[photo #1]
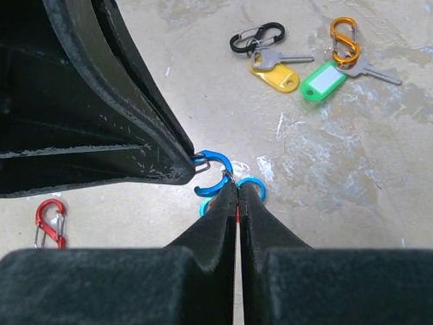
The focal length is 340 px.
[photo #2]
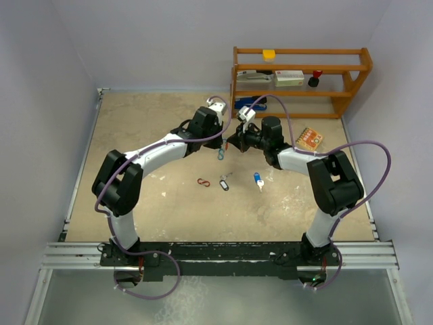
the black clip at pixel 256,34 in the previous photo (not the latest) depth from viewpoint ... 29 centimeters.
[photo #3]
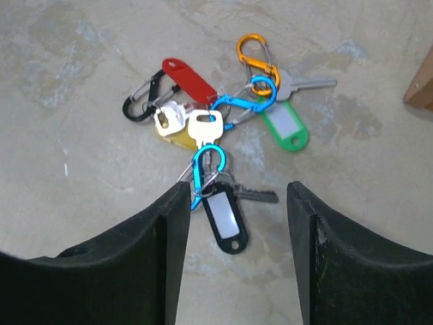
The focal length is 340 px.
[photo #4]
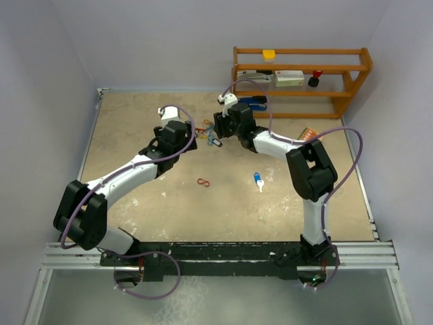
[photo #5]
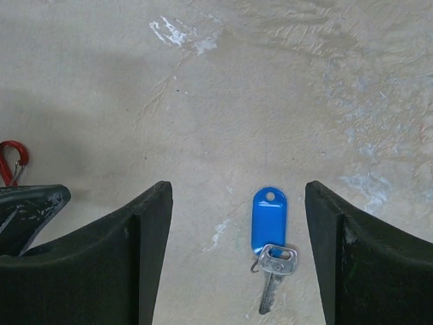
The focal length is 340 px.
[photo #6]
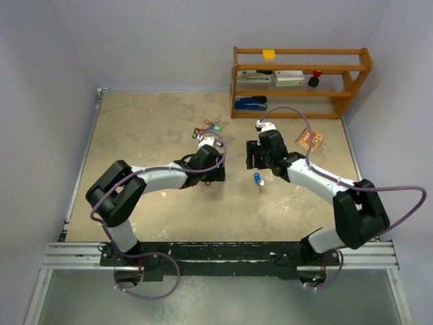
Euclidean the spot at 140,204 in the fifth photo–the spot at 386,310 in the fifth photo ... 8 centimeters.
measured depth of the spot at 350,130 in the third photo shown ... 23 centimeters.
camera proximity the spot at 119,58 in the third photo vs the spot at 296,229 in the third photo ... The spot at 296,229 in the third photo.
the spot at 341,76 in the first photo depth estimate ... 27 centimeters.
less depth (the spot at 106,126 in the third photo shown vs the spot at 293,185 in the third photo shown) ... The spot at 293,185 in the third photo shown.
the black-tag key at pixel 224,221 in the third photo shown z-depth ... 23 centimeters.
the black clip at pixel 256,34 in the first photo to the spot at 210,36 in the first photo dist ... 4 centimeters.
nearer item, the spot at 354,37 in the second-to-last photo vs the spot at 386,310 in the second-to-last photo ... The spot at 386,310 in the second-to-last photo.
